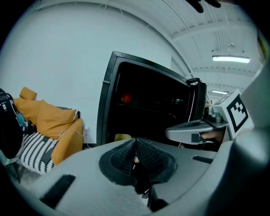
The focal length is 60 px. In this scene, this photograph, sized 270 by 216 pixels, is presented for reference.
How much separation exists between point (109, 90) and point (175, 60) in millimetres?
2463

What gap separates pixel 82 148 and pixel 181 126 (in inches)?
51.49

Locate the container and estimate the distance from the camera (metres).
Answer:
[122,136], 0.439 metres

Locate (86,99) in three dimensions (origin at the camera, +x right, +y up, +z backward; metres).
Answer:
(-0.639, 0.113, -0.701)

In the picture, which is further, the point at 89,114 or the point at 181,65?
the point at 181,65

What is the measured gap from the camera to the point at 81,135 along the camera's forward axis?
0.65 meters

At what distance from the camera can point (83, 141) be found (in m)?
0.77

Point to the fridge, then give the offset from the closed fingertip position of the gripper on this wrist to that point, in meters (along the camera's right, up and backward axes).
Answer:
[148, 105], offset (0.089, 0.069, -0.372)

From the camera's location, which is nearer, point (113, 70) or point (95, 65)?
point (113, 70)

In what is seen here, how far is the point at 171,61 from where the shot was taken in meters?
1.53

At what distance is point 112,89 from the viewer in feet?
0.58

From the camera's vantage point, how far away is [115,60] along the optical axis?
0.17 meters

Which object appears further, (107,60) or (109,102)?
(107,60)

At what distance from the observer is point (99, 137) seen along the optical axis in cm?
18.7

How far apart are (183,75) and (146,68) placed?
2.94 metres

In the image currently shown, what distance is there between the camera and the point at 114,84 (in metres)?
0.18

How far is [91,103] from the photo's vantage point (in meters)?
0.75

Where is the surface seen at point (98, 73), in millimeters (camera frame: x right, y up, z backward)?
(-476, 448, -701)

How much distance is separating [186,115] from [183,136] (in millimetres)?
195
